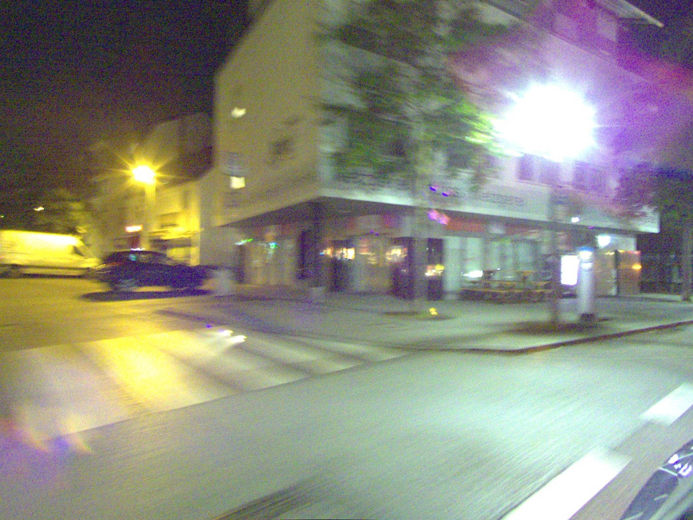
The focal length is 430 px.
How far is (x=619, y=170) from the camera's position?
21.1 meters

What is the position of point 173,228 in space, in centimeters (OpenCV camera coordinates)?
(-1140, -201, 2785)

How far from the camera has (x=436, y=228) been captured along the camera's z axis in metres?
16.2

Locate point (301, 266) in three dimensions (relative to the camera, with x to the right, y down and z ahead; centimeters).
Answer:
(-200, 28, 1894)

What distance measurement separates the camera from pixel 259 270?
2151 cm

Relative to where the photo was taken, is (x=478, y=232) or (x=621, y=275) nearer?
(x=478, y=232)

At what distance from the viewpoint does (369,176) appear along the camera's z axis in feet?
43.9

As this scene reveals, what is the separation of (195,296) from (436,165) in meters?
9.64

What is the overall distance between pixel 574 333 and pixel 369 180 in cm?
721

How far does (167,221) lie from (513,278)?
22124mm

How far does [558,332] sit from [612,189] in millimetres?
15699

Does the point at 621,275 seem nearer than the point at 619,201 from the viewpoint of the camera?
No

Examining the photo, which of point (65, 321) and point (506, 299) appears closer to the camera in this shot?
point (65, 321)

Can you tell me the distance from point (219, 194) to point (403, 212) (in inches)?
415

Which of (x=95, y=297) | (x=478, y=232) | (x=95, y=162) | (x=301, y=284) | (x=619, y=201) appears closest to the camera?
(x=95, y=297)

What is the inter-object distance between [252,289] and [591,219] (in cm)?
1546

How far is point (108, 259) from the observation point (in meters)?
15.7

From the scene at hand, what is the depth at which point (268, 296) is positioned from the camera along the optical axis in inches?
581

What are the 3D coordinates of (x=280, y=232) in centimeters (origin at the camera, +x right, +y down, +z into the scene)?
(-318, -127, 2028)

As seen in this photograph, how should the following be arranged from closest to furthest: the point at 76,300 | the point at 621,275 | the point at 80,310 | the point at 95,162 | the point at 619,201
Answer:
the point at 80,310 < the point at 76,300 < the point at 619,201 < the point at 621,275 < the point at 95,162

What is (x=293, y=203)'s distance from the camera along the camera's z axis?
14211 mm

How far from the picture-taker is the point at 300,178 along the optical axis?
44.7ft

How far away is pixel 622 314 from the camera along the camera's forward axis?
12.2 meters
